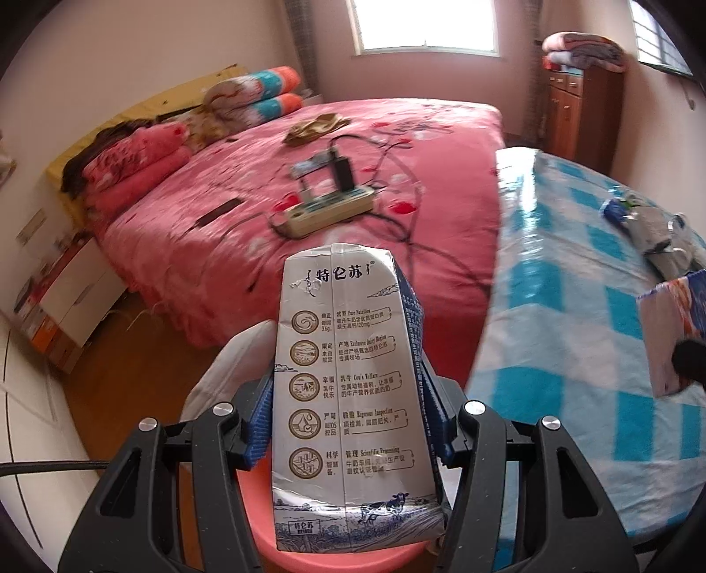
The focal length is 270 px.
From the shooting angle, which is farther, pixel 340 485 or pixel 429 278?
pixel 429 278

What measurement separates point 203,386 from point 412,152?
28.14 inches

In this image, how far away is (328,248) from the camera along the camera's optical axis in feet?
0.428

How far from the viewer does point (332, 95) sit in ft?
7.903

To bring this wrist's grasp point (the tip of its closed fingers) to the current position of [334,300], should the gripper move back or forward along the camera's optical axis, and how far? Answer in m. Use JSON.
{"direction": "back", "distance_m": 0.019}

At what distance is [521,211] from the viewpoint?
0.866 ft

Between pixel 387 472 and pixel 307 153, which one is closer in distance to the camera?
pixel 387 472

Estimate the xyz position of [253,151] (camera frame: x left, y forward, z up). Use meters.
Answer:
(0.414, 1.006, 0.587)

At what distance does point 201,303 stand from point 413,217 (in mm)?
472

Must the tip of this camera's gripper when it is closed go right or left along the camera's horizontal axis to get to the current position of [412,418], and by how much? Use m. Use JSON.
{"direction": "right", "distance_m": 0.021}

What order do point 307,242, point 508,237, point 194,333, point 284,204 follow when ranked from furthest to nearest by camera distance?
1. point 194,333
2. point 284,204
3. point 307,242
4. point 508,237

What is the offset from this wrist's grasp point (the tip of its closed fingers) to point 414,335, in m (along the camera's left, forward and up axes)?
(-0.025, -0.032, 0.017)

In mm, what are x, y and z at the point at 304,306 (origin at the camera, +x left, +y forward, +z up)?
(18, 111, -8)

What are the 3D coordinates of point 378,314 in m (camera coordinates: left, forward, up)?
(-0.012, 0.104, -0.011)

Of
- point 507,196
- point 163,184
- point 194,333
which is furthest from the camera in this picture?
point 163,184

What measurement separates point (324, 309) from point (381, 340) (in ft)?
0.088

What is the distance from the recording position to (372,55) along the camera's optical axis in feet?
6.373

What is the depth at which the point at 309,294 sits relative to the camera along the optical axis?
11.4 cm

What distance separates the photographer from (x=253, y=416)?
0.075m

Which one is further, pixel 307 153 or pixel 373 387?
pixel 307 153

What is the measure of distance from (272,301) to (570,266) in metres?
0.392

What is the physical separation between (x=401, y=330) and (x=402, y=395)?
0.025 meters

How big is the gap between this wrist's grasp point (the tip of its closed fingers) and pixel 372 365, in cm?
4.0

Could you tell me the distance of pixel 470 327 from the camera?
11.71 inches

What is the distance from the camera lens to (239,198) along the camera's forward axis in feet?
2.206

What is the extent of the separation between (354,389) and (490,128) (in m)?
1.111

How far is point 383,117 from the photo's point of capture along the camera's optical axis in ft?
3.405
